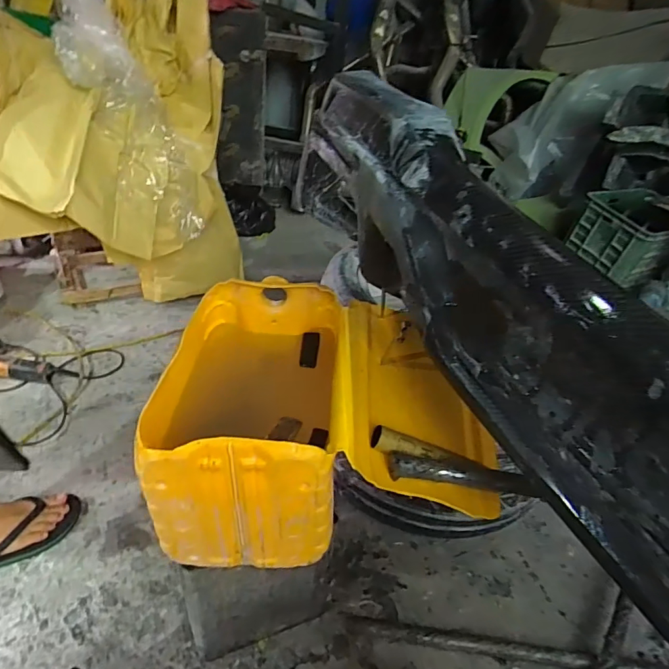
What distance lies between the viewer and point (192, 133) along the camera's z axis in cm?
141.8

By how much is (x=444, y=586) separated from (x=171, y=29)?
5.469 feet

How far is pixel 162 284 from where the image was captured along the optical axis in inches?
63.24

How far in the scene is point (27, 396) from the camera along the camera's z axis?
1.263 meters

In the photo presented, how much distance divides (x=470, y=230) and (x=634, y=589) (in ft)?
1.065

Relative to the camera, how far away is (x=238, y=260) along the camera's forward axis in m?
1.663

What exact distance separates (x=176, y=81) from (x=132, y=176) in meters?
0.387

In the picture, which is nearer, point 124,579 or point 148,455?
point 148,455

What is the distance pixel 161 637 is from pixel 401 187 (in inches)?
33.52

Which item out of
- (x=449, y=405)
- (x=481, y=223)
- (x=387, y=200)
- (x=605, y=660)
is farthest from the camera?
(x=605, y=660)

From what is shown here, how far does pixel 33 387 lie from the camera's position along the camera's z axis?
1281mm

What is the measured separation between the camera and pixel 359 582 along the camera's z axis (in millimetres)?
929

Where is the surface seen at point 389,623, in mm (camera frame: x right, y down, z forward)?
(100, 525, 846)

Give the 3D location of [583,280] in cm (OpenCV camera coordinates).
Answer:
(19.2, -4.1, 35.8)

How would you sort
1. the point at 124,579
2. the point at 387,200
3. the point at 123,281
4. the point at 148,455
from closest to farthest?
the point at 148,455 < the point at 387,200 < the point at 124,579 < the point at 123,281

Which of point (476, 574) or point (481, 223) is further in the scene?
point (476, 574)

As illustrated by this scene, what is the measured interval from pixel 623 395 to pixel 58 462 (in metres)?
1.174

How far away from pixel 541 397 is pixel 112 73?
139.1cm

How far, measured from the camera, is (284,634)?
33.21 inches

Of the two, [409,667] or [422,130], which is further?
[409,667]

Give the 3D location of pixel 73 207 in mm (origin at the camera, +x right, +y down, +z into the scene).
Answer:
(-603, -294, 1074)

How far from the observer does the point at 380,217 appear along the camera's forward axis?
23.21 inches

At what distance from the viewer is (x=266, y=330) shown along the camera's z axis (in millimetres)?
850
